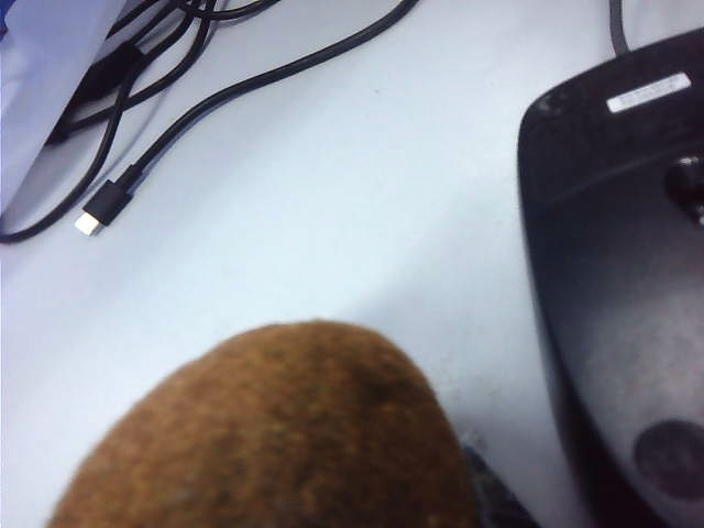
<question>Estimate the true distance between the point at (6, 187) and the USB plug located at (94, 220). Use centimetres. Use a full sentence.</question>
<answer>As the crow flies, the point at (6, 187) to the USB plug located at (94, 220) is 7.6 centimetres.</answer>
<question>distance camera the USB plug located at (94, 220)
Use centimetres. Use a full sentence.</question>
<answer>The camera is separated from the USB plug located at (94, 220) by 20.3 centimetres.</answer>
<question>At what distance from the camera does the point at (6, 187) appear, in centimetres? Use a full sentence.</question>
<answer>The distance between the lens and the point at (6, 187) is 24.1 centimetres.</answer>
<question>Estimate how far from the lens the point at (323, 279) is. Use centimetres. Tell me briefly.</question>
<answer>The depth at the point at (323, 279) is 13.9 centimetres.</answer>
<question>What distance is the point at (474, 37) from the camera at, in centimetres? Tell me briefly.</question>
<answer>The depth at the point at (474, 37) is 15.9 centimetres.</answer>
